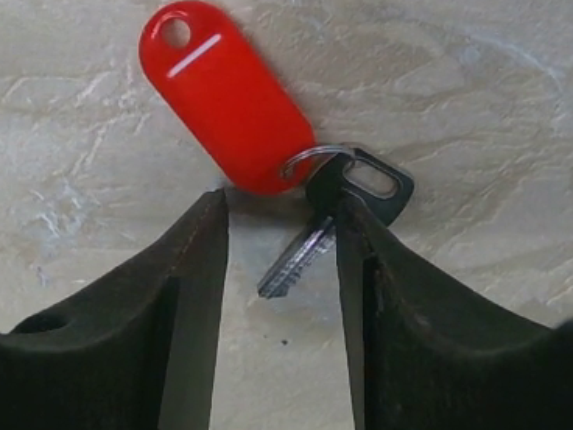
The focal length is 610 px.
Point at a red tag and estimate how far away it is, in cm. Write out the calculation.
Pixel: (200, 63)
Edge pixels: (160, 11), (293, 184)
Apparent size = √((293 - 160)² + (184 - 11)²) = 218 px
Real size ≈ 4.9 cm
Distance = focal length × real size / apparent size = 610 × 4.9 / 218 = 13.7 cm
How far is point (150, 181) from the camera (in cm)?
15.3
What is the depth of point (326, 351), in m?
0.176
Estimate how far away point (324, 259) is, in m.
0.161
